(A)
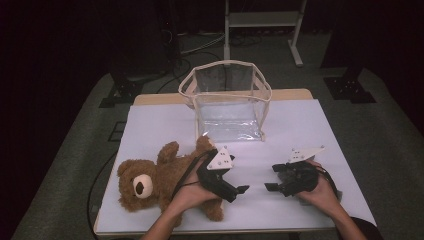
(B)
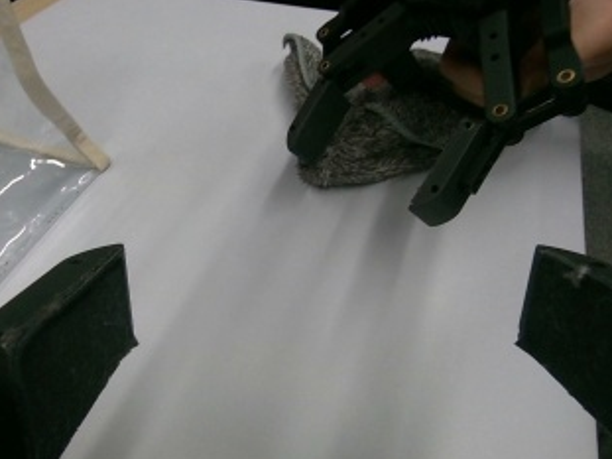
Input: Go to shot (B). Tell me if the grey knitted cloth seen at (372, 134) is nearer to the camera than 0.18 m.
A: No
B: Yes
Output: A
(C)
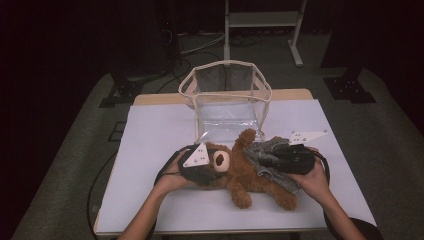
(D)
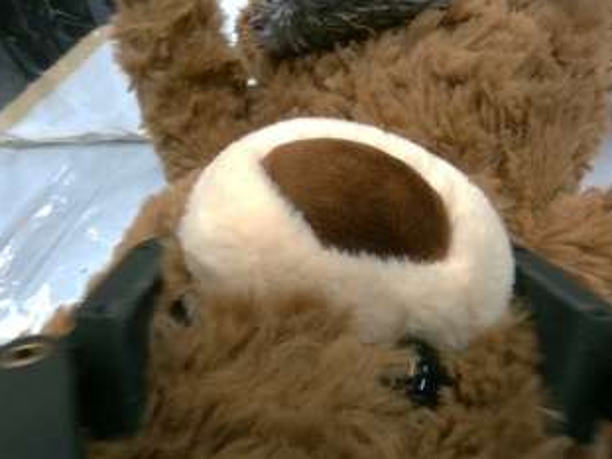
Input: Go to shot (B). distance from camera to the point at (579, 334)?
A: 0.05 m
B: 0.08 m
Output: B
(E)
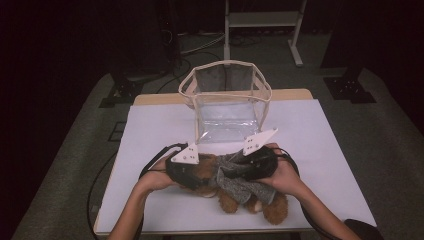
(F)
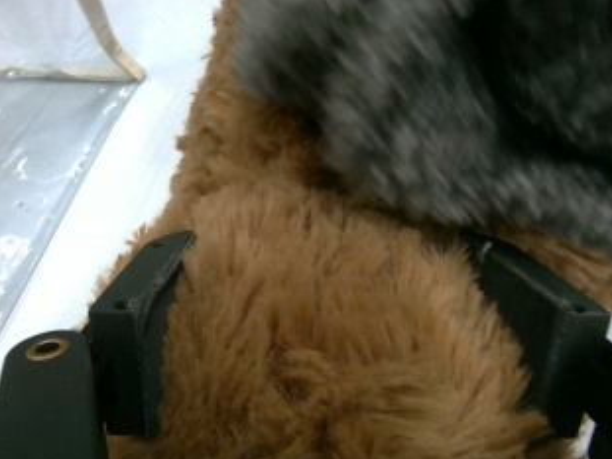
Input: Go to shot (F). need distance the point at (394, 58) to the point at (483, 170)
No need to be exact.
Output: 0.03 m
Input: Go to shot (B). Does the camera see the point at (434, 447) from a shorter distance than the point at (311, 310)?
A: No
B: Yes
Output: B
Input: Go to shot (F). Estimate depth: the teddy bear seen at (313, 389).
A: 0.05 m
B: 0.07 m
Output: B
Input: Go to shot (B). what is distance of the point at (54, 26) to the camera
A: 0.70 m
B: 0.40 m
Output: B
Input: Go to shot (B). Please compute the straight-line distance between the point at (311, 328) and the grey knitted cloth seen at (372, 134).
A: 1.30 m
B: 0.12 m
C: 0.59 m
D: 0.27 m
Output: B
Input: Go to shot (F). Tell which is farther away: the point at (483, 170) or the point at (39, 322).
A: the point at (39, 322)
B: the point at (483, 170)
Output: A
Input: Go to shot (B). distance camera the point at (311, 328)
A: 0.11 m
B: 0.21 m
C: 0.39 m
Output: B
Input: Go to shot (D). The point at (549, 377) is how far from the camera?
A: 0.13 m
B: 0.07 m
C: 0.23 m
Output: B
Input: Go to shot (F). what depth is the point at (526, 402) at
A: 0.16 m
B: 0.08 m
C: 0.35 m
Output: B
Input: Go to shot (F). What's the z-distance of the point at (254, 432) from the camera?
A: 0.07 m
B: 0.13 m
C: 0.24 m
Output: A
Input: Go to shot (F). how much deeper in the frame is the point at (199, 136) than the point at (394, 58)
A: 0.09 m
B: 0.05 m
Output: B
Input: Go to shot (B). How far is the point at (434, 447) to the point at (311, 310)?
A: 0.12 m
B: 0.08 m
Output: B
